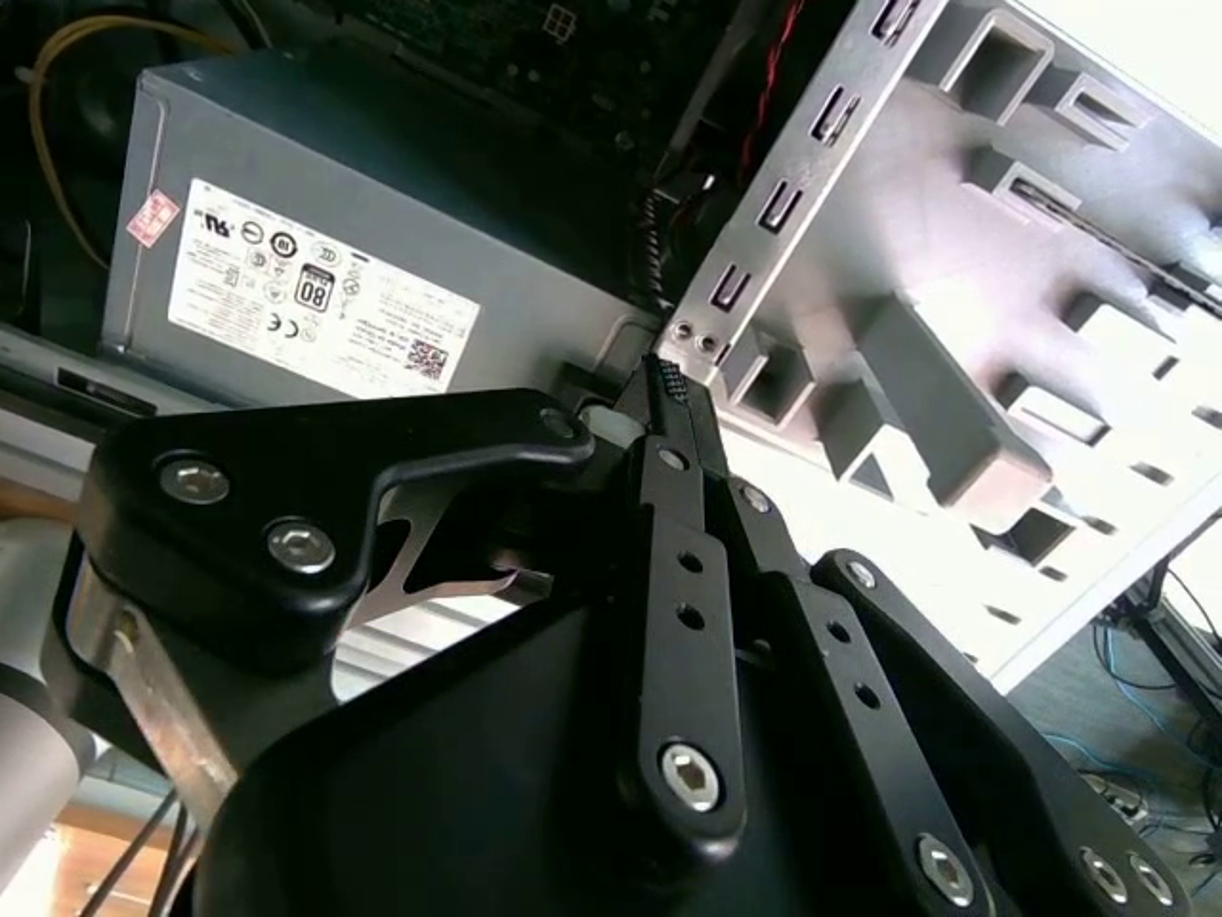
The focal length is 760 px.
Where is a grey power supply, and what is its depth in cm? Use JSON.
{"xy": [340, 230], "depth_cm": 19.3}
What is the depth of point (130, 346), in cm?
21.1
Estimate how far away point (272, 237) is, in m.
0.194
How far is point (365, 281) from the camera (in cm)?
20.0
